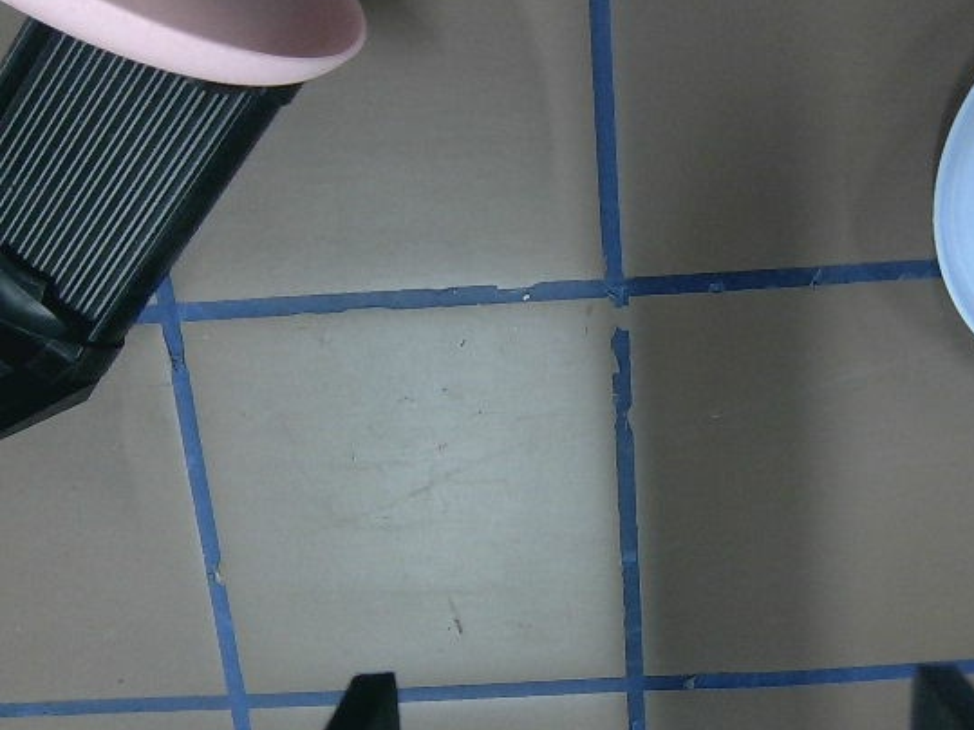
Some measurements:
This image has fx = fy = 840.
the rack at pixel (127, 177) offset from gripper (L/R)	Left by 9.3 inches
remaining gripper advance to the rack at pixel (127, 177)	10.3 inches
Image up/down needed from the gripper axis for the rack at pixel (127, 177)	Up
